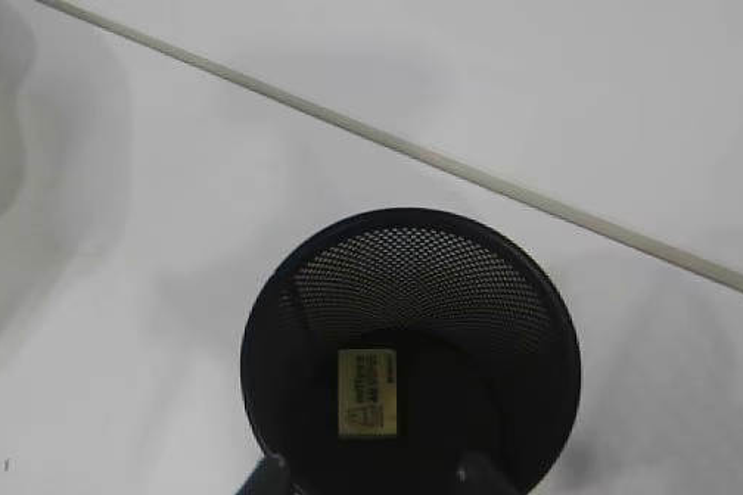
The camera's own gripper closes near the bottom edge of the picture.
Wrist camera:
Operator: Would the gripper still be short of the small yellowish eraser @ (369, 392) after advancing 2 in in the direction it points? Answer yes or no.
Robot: yes
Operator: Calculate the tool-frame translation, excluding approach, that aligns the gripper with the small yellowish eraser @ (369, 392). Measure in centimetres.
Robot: Shift 0.2 cm right and 5.8 cm down.
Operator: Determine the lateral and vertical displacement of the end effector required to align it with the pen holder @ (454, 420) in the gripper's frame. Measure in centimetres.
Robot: The gripper should go 3.4 cm right and 7.0 cm down.
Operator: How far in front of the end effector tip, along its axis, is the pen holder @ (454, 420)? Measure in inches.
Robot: Around 5.1 in forward.
